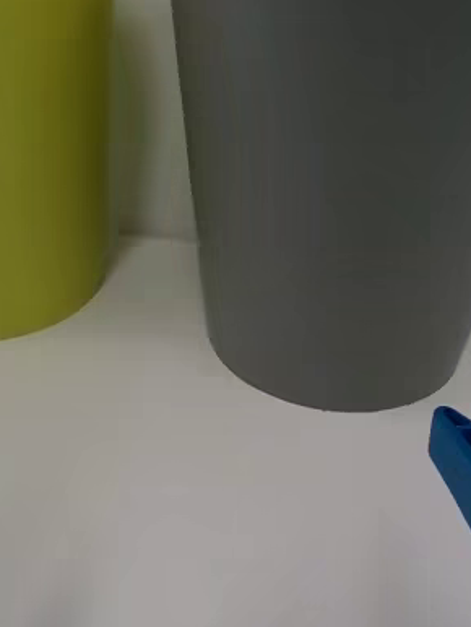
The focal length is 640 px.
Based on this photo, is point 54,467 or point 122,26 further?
point 122,26

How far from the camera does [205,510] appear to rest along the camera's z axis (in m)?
0.292

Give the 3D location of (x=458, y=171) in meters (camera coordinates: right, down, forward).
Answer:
(0.095, -0.061, 0.272)

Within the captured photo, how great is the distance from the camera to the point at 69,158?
35.8 centimetres

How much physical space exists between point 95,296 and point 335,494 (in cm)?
21.8

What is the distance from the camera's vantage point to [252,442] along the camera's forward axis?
1.080 ft

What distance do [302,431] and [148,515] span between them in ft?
0.303

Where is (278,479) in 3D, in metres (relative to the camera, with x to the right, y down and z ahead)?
(0.020, 0.077, 0.310)

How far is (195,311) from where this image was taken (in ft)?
1.407

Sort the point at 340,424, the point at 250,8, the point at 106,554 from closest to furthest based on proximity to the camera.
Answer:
the point at 250,8, the point at 106,554, the point at 340,424

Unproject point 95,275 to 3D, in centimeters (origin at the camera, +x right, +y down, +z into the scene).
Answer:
(-9.7, -2.6, 43.4)

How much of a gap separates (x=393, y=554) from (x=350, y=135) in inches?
6.86

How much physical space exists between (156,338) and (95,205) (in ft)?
0.312

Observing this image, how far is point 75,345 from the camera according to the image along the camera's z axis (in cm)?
39.1

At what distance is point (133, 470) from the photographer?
1.016 ft

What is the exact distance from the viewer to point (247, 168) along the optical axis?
0.287 metres

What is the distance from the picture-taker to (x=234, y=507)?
29.5cm

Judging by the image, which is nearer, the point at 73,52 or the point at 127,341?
the point at 73,52

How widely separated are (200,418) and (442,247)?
0.149 meters

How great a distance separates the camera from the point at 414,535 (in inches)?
11.32

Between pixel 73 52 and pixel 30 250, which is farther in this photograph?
pixel 30 250

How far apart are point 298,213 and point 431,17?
0.098m

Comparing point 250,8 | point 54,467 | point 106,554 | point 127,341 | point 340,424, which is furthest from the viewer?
point 127,341
